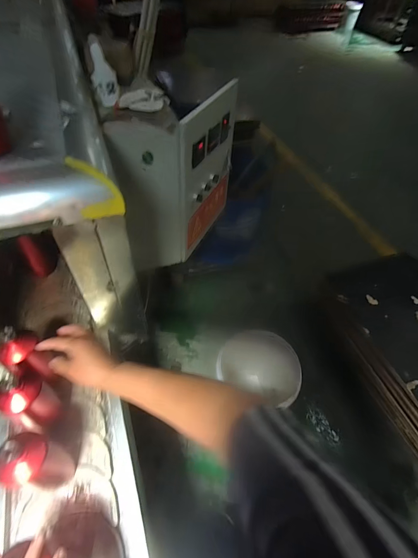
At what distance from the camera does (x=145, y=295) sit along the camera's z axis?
53.74 inches

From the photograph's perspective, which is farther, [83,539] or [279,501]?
[83,539]

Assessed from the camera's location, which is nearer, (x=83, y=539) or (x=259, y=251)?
(x=83, y=539)

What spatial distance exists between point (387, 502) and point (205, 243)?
1460mm

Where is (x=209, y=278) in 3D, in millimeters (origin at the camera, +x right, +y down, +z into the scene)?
(3, -1, 1770)

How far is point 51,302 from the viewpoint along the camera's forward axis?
0.852m

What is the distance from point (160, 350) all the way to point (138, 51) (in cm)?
121.2

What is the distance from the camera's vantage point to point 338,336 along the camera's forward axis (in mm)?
1418

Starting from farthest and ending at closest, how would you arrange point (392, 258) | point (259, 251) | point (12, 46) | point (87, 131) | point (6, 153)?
point (259, 251) → point (392, 258) → point (12, 46) → point (87, 131) → point (6, 153)

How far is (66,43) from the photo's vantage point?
1.005 meters

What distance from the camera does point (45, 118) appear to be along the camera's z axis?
1.953 ft

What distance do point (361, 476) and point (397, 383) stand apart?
46.4 cm

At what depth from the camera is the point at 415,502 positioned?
1.167m

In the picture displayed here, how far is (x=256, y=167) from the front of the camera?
1593 mm

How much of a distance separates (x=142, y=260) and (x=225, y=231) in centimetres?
82.0

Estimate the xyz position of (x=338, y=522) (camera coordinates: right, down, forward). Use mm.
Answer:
(69, 130, 157)

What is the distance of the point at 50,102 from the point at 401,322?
61.34 inches

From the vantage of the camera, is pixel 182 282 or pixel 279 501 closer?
pixel 279 501

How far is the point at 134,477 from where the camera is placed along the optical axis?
23.25 inches

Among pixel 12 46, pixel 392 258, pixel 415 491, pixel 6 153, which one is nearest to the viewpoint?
pixel 6 153

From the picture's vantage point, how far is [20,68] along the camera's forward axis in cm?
79.4

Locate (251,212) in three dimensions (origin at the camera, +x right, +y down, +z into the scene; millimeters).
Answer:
(244, -376, 1680)

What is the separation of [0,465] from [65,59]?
110.0 centimetres
